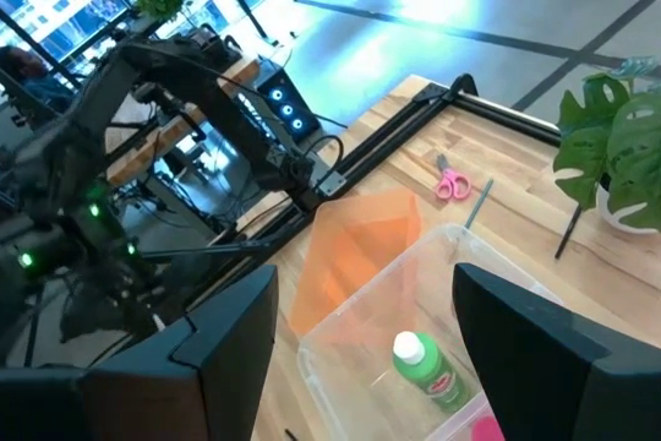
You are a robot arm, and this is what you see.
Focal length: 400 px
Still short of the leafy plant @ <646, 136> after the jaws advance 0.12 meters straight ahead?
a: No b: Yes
b: Yes
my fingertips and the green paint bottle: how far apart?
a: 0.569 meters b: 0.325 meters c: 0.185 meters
b: 0.325 meters
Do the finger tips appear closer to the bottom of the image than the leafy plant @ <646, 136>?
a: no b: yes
b: yes
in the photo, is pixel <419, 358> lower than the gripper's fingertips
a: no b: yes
b: yes
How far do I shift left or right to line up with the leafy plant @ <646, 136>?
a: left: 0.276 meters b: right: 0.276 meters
b: right: 0.276 meters
